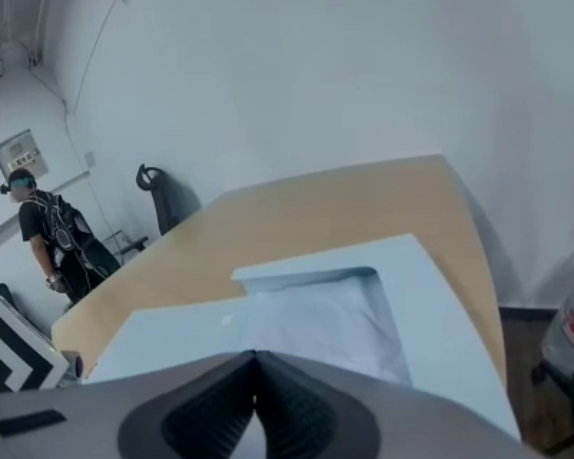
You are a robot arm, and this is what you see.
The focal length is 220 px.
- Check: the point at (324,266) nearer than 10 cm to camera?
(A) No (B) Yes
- A
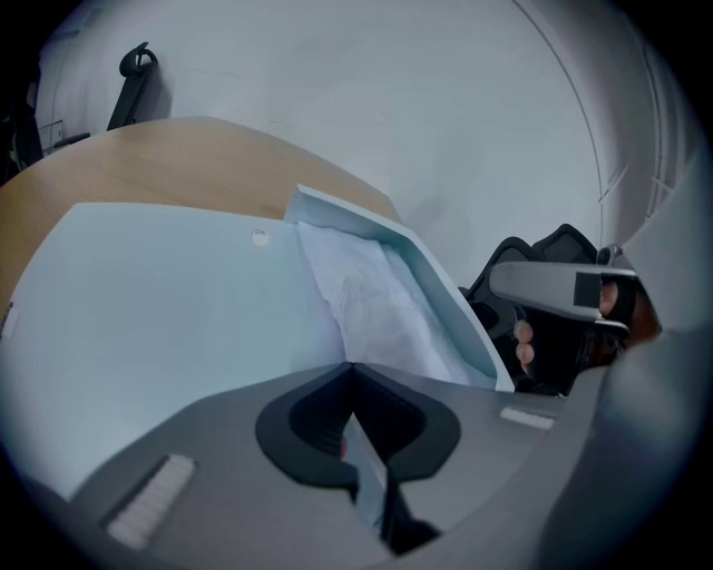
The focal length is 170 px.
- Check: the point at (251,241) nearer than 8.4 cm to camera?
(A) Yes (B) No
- B
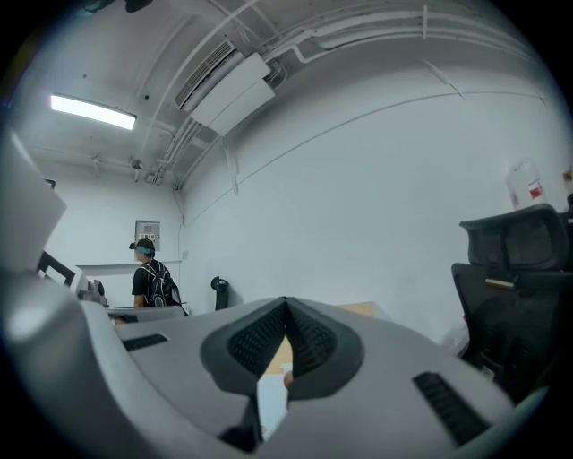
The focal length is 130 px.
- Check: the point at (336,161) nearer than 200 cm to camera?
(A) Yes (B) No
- A
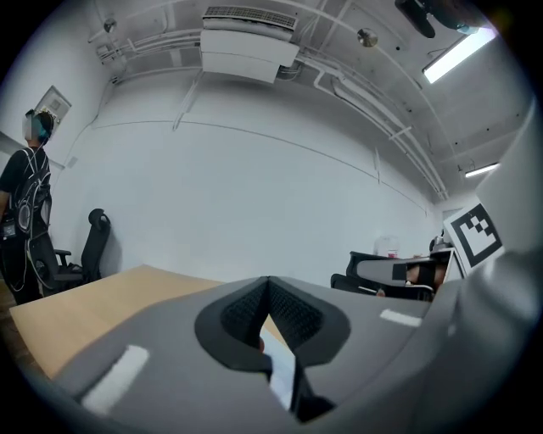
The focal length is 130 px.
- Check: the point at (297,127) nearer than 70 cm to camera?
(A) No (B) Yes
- A
